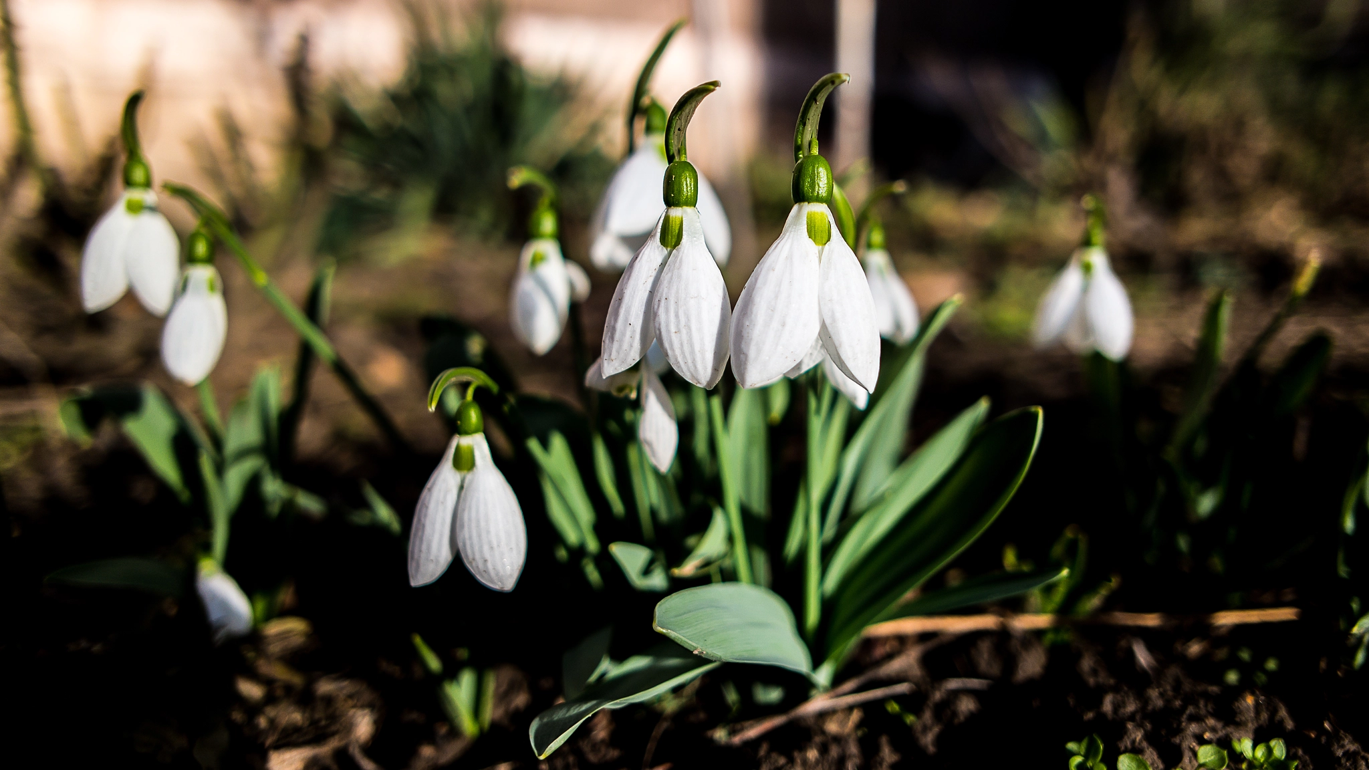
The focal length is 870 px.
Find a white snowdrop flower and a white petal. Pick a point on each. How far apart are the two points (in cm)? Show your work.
White snowdrop flower: at (672, 284), depth ~ 11.3 cm
White petal: at (778, 307), depth ~ 11.0 cm
Gap across the image ~ 1.4 cm
Depth gap = 11.3 - 11.0 = 0.3 cm
Distance = sqrt(gap across the image**2 + depth gap**2) = sqrt(1.4**2 + 0.3**2) = 1.4 cm
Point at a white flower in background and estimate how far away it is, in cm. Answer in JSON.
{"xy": [468, 512], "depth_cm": 13.1}
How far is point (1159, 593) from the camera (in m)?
0.195
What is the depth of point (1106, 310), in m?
0.178
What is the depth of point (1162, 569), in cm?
19.4
